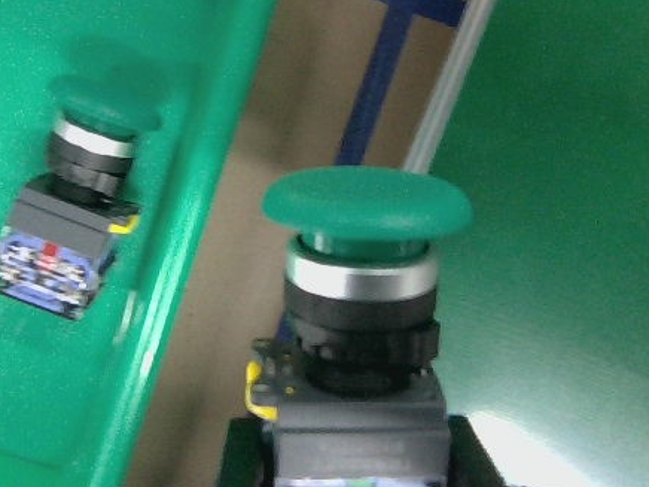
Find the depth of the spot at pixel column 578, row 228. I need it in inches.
The spot at pixel column 578, row 228 sits about 7.6in away.

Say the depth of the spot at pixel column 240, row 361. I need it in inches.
Maybe 10.7in.

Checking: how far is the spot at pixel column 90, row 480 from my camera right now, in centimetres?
I'd say 25.7cm.

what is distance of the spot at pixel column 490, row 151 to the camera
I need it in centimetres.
That's 18.8cm.

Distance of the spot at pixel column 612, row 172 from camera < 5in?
No.

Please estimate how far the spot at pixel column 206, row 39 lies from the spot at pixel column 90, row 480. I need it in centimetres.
Close to 16.7cm.

